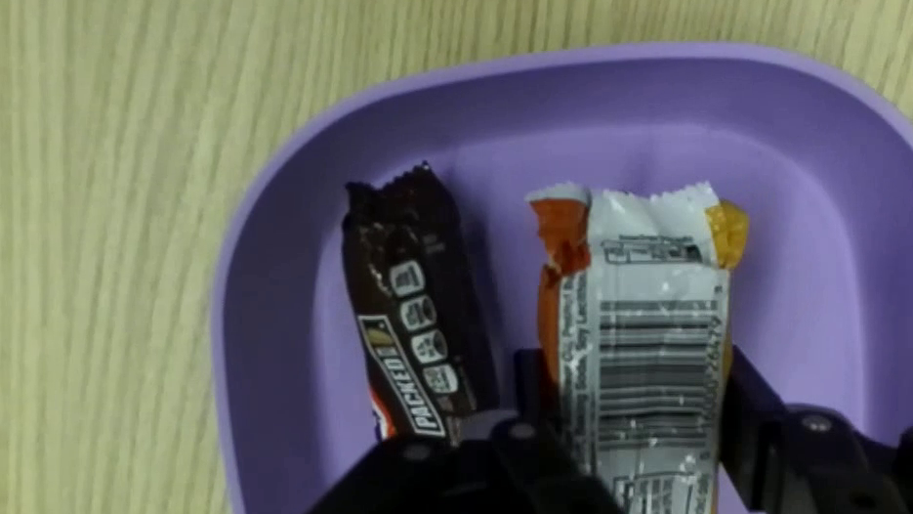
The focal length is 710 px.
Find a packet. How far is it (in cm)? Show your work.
Position in the image: (633, 322)
Endpoints: (546, 367), (730, 366)
Apparent span = sqrt((730 - 546)**2 + (367 - 366)**2) = 184 px
Physical span ~ 3.8 cm
Distance from the camera = focal length * physical span / apparent span = 710 * 3.8 / 184 = 14.7 cm
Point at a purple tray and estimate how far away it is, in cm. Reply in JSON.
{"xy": [650, 117], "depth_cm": 18.6}
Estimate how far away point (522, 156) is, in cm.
19.3
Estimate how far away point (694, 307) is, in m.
0.144
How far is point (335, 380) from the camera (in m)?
0.205
